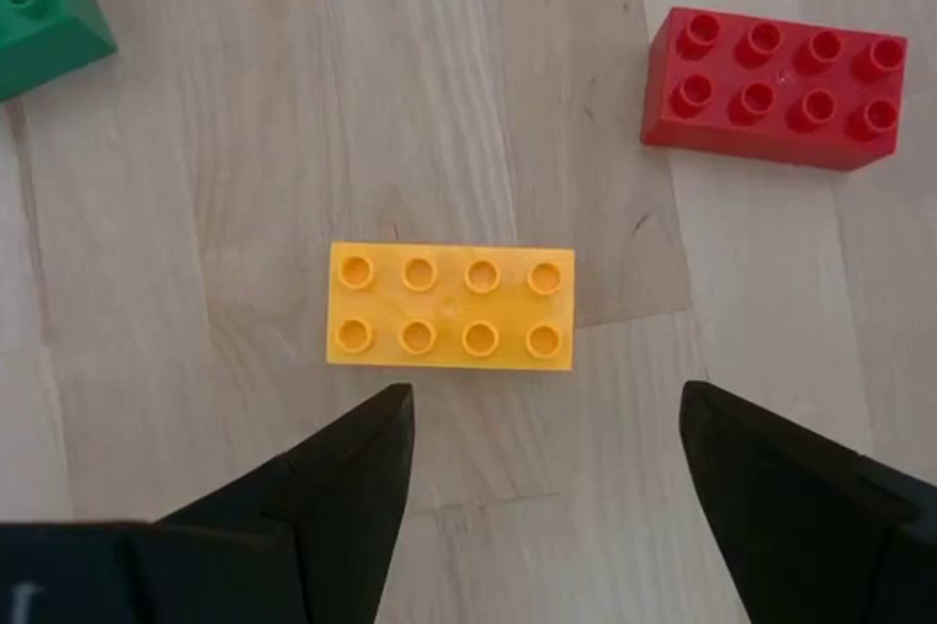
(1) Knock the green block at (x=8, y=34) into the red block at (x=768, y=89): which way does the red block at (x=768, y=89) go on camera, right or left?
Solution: right
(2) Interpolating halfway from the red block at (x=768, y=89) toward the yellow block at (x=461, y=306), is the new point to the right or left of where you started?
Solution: left
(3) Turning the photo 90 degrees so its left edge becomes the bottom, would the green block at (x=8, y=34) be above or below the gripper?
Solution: below
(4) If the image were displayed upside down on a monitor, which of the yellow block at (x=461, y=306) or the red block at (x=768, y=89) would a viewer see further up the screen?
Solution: the yellow block
